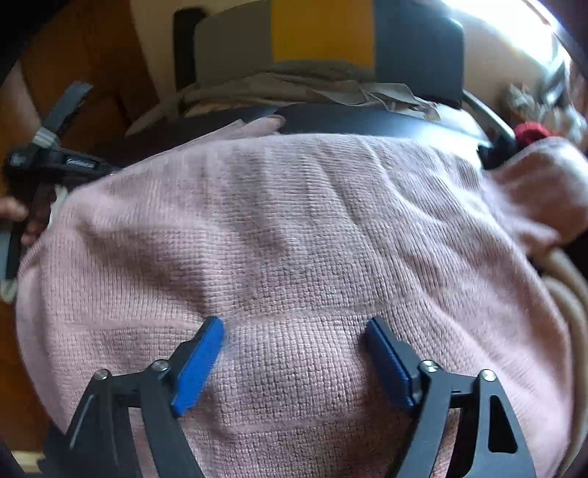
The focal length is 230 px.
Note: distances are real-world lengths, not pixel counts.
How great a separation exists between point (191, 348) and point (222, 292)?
0.145ft

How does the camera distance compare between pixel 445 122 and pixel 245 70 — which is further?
pixel 245 70

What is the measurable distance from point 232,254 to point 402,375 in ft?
0.372

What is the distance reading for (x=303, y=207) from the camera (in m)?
0.147

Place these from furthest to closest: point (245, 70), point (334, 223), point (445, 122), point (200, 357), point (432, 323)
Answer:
point (245, 70), point (445, 122), point (334, 223), point (432, 323), point (200, 357)

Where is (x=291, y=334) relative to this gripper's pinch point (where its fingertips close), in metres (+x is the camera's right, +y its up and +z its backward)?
(-0.002, -0.003, 0.021)

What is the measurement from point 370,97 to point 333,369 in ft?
2.170

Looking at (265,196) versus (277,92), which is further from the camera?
(277,92)

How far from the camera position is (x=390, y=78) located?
1.791ft

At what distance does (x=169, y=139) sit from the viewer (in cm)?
32.8

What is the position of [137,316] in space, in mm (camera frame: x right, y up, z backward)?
(-101, -39, -117)

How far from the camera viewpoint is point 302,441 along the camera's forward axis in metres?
0.082

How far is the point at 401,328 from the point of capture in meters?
0.108

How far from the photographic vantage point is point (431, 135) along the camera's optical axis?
0.259 meters

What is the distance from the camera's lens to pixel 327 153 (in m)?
0.167

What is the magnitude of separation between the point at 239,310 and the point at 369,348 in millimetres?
71

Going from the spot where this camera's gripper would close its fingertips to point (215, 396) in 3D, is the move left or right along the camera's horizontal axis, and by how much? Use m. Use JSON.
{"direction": "left", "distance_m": 0.040}

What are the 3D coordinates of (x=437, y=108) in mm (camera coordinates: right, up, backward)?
(443, 454, -475)

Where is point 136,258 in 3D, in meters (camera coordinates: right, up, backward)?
(-0.108, -0.002, -0.129)

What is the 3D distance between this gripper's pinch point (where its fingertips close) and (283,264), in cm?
3.3

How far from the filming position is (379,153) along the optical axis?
0.168m

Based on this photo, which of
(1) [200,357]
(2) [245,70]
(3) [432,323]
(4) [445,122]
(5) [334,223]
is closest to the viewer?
(1) [200,357]

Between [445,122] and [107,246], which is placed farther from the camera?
[445,122]

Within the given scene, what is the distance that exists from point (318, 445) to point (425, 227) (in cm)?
15.0

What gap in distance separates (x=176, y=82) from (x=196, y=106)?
0.386 meters

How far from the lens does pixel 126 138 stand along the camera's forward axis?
40.7 centimetres

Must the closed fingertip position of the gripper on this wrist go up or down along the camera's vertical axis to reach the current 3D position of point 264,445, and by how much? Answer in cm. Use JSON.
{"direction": "down", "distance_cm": 5.5}
